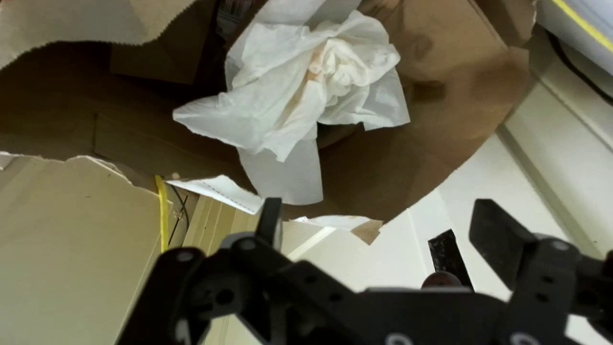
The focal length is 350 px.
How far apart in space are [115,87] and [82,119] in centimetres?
7.0

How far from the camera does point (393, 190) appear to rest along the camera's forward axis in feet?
1.128

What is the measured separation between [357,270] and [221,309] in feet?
1.723

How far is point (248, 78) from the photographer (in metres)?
0.225

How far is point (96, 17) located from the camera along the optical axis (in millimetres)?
163

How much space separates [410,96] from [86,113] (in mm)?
287

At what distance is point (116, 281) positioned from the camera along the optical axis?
116.9cm

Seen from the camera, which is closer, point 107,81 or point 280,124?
point 280,124

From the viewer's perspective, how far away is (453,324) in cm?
8.4

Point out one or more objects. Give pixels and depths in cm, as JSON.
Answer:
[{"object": "brown bag", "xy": [430, 158], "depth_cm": 35.2}, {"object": "napkin", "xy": [306, 96], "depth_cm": 24.3}]

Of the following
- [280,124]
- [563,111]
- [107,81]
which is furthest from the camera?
[563,111]

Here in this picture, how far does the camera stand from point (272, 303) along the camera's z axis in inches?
3.77

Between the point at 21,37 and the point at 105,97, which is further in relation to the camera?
the point at 105,97

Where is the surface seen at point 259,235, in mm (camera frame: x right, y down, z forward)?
(-18, 22, 125)

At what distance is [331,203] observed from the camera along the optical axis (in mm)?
313

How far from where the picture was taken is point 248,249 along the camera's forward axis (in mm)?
112

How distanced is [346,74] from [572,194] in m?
0.234

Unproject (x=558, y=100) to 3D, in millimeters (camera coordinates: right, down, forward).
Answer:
(256, -76, 361)
